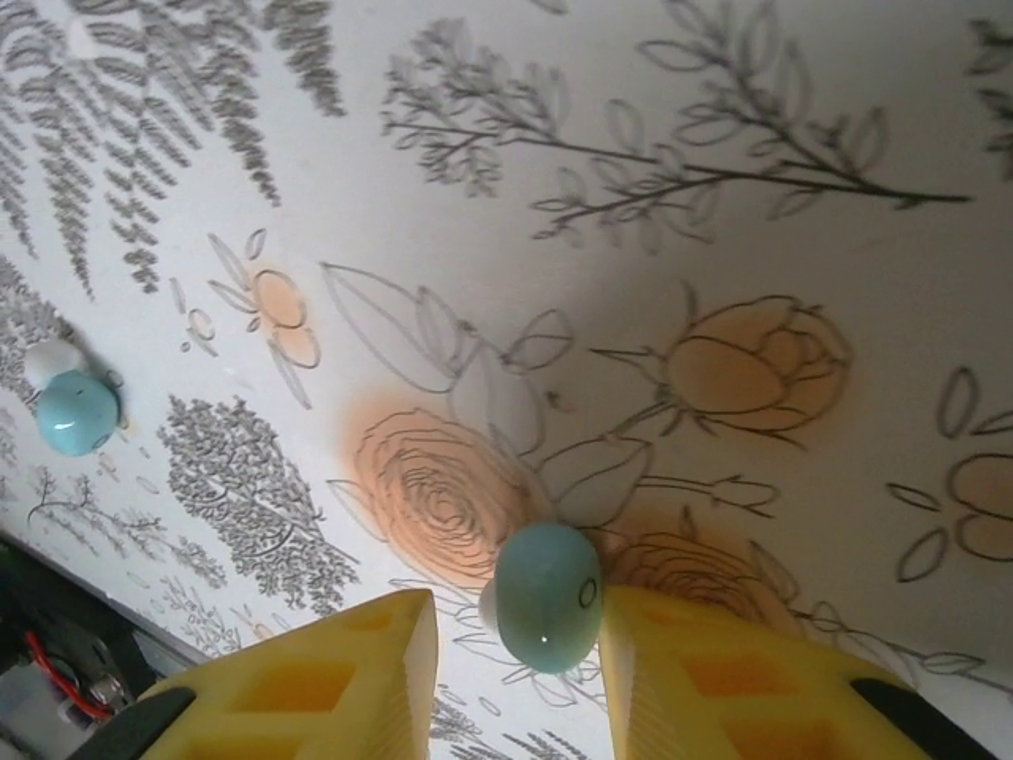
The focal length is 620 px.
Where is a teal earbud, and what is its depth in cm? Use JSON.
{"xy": [546, 594], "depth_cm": 8.6}
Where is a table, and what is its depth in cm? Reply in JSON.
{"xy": [792, 190], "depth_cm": 5.7}
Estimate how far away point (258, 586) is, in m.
0.16
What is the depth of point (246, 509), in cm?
14.1
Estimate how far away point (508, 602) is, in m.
0.09
